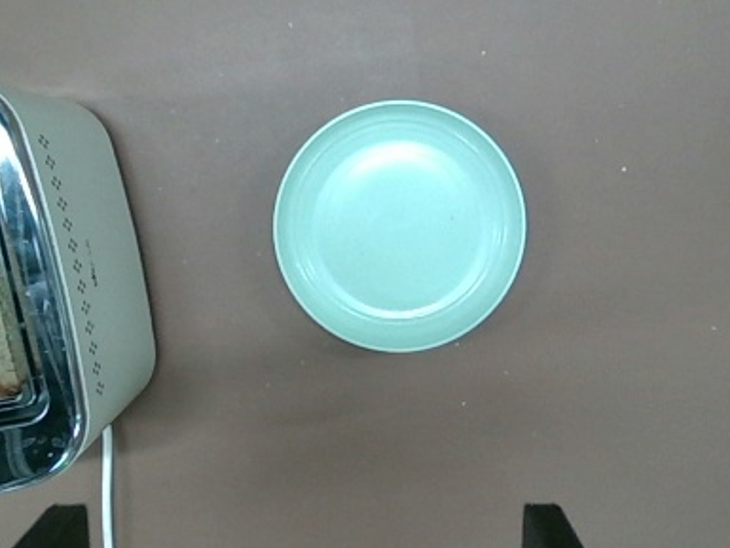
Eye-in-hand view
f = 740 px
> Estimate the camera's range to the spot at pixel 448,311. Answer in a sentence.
The estimated depth of the spot at pixel 448,311 from the camera is 599 mm.
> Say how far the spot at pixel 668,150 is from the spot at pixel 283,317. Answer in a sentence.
The straight-line distance between the spot at pixel 668,150 and the spot at pixel 283,317 is 343 mm.
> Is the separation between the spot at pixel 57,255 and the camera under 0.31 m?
no
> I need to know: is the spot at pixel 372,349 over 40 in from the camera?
no
